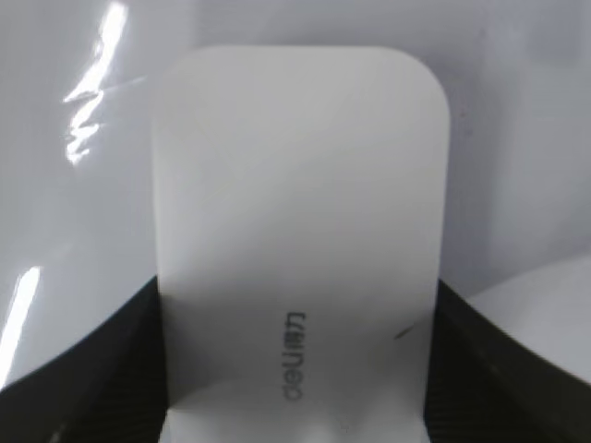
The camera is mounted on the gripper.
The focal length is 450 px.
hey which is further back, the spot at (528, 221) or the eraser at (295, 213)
spot at (528, 221)
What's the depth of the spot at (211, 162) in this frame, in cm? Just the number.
9.3
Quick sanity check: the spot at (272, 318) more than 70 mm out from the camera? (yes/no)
yes
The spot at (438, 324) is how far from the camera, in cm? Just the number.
9.7
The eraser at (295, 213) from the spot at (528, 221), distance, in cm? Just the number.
6.9
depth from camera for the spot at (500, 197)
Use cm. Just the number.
12.2
